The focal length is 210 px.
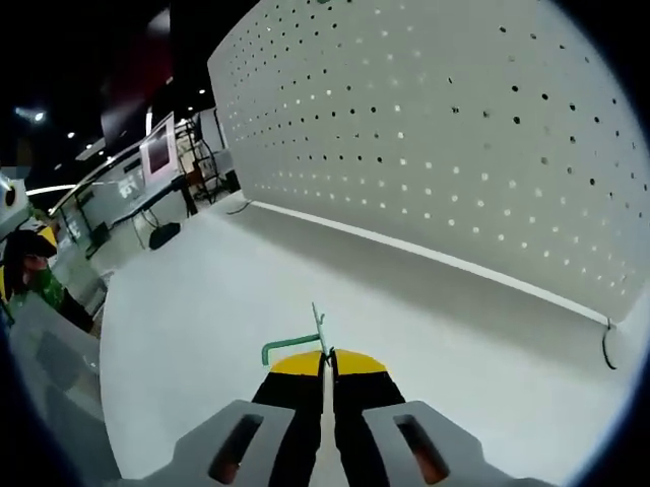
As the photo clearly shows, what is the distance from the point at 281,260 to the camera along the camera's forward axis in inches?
10.39

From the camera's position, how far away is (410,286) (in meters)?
0.191

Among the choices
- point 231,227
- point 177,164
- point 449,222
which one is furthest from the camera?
point 177,164

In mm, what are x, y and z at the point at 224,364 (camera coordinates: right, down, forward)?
(-91, 100, 154)

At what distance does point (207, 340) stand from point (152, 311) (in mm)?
136

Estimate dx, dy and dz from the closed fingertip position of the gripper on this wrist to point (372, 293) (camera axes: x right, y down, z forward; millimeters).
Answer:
(30, -16, 68)

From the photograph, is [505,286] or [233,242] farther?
[233,242]

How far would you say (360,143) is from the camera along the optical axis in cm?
20.0

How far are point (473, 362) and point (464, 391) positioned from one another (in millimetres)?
24

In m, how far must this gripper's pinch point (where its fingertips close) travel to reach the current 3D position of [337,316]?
0.054

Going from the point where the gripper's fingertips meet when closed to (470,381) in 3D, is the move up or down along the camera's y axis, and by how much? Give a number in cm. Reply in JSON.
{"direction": "down", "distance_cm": 3.6}

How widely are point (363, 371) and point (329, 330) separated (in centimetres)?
9.2

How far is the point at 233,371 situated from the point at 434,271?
21.1cm

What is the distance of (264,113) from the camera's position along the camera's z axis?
0.870 feet

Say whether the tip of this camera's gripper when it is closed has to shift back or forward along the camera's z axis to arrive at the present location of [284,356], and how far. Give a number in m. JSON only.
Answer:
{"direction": "forward", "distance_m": 0.030}

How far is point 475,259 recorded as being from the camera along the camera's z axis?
178 millimetres

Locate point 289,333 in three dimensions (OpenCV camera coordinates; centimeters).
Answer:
(-3.3, 7.1, 17.5)

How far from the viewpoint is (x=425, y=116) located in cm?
13.9

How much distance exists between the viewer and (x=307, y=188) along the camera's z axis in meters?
0.300

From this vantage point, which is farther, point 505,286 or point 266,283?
point 266,283

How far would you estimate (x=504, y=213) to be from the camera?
0.135m

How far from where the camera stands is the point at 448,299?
16.9 cm

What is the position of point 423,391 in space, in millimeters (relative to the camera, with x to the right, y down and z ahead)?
(64, 95, 112)

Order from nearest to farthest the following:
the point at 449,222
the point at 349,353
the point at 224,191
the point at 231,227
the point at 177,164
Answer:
the point at 349,353 < the point at 449,222 < the point at 231,227 < the point at 177,164 < the point at 224,191

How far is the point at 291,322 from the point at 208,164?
4933 millimetres

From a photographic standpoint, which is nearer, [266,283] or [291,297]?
[291,297]

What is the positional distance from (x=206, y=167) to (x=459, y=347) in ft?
16.510
